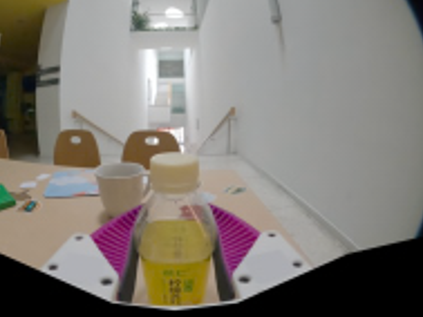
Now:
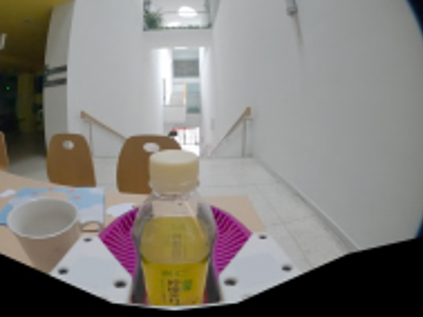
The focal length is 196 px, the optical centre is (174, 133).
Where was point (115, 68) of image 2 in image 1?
[104, 68]
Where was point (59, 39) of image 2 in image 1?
[52, 39]
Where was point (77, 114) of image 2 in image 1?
[68, 114]
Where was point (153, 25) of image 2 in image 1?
[140, 26]
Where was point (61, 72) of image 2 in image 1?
[54, 72]
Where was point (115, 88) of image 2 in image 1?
[103, 88]
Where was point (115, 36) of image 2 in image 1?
[104, 37]
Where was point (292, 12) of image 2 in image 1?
[276, 20]
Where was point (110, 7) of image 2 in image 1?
[101, 9]
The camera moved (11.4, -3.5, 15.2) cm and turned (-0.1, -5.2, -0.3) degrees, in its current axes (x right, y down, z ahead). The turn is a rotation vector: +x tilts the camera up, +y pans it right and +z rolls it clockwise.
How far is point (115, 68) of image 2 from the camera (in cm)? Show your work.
In image 1: (104, 68)
Lens distortion: too large to triangulate
Depth ≈ 429.8 cm
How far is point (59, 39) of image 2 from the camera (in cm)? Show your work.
In image 1: (52, 39)
Lens distortion: too large to triangulate
Depth ≈ 272.7 cm
